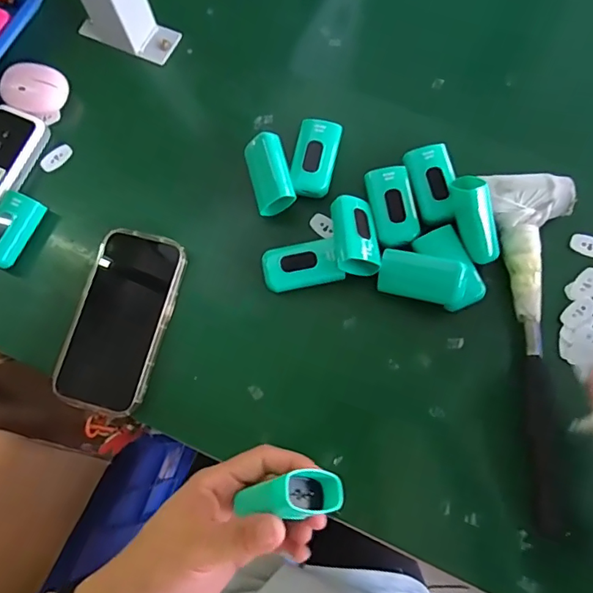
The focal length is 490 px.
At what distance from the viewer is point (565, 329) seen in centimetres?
39.7

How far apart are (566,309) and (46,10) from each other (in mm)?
560

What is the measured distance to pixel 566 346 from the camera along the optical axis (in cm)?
39.5

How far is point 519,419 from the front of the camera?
376 millimetres

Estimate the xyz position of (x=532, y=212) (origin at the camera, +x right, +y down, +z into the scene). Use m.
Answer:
(0.186, -0.066, 0.386)

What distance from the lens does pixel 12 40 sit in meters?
0.474

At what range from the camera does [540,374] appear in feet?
1.235

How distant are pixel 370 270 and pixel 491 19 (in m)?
1.012

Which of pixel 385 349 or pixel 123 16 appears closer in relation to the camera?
pixel 385 349

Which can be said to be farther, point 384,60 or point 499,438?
point 384,60

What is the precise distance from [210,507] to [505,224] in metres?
0.303

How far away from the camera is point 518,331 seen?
0.388m

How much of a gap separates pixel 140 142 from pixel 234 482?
35.9 cm

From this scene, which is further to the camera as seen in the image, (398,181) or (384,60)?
(384,60)

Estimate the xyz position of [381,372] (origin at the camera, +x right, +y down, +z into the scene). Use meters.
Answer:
(0.069, 0.062, 0.400)

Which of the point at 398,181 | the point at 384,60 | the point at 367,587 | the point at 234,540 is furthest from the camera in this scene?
the point at 384,60

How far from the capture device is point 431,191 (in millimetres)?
409

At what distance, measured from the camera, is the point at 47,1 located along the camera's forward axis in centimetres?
48.6

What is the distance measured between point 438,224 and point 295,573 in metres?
0.331

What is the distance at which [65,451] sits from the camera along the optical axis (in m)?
0.452

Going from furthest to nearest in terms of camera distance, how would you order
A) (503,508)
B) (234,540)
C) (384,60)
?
(384,60) → (503,508) → (234,540)

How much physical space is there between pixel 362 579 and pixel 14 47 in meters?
0.626

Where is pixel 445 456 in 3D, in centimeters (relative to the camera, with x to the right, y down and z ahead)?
(11.7, 12.5, 38.4)
